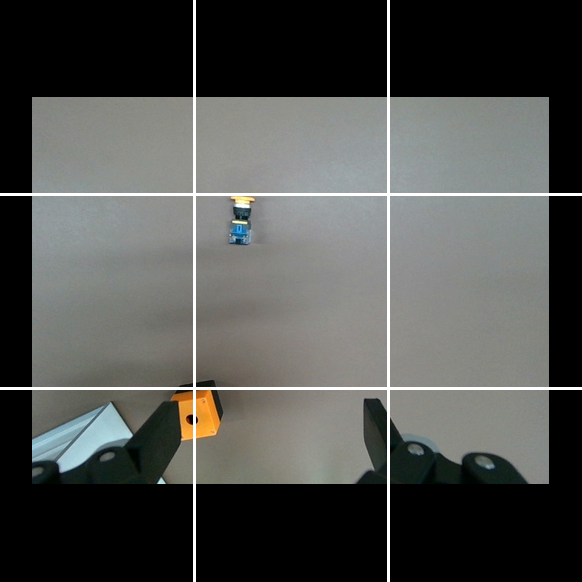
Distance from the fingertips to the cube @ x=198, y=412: 44.6 centimeters.
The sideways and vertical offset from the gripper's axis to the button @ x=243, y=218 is 6.6 centimeters to the left and 13.8 centimeters up.
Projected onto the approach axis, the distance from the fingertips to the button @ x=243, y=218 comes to 36.3 centimeters.
